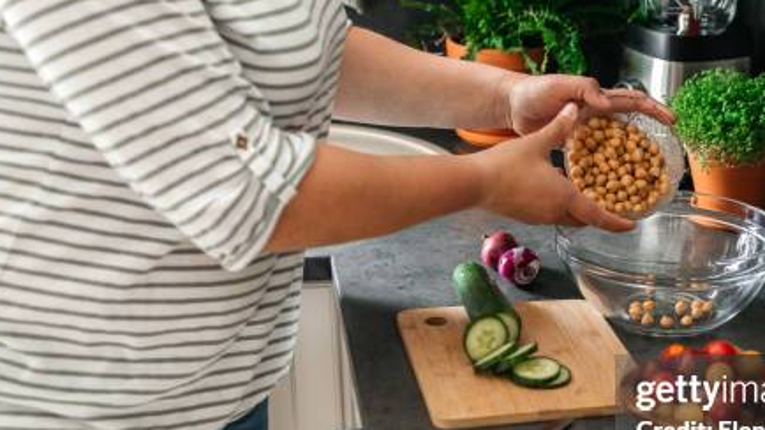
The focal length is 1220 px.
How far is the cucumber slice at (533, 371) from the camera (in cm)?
121.7
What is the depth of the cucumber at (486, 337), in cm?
126.7
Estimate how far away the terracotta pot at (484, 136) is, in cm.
191.7
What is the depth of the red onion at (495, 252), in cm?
150.0
